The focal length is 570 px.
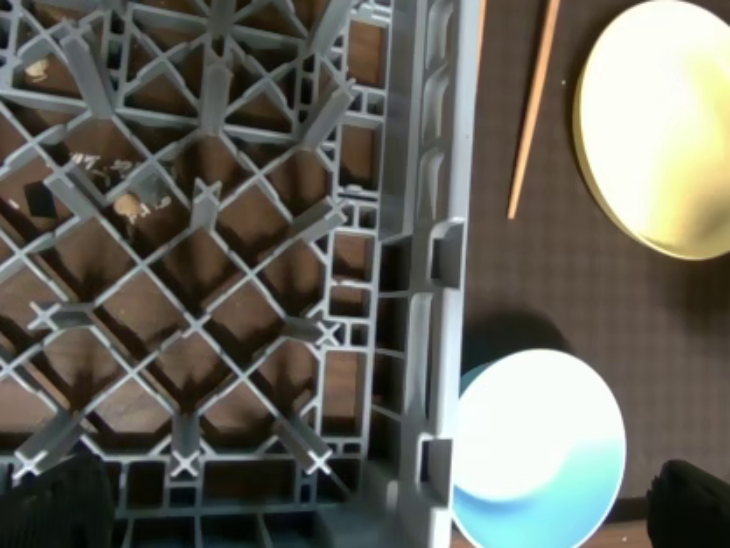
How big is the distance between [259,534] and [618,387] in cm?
25.7

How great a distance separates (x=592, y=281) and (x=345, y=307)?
17.7 centimetres

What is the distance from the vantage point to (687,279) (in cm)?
40.9

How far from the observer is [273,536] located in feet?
0.911

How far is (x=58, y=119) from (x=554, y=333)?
313 mm

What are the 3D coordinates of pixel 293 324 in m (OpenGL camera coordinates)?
(-0.039, -0.028, -0.309)

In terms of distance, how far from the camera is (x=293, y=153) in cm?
31.9

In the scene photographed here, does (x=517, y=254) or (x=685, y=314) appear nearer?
(x=517, y=254)

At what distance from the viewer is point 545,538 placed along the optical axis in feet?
1.056

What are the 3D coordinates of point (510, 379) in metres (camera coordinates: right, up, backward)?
(0.088, -0.063, -0.339)

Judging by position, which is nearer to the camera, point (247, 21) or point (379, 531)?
point (379, 531)

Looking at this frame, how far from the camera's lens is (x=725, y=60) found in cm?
41.8

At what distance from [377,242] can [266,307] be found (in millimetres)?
72

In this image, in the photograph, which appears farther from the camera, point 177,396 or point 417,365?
point 177,396

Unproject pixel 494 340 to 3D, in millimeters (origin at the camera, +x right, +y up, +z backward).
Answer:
(83, -42, -359)

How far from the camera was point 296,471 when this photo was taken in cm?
31.0

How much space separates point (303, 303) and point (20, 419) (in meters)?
0.150

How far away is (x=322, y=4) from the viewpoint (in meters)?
0.332

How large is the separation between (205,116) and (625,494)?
1.187 feet

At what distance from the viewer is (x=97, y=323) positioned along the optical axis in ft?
0.942

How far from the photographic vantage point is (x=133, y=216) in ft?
0.984

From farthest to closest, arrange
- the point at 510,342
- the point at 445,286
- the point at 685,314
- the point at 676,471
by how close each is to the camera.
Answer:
the point at 685,314 > the point at 510,342 > the point at 445,286 > the point at 676,471

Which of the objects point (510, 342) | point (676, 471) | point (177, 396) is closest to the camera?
point (676, 471)
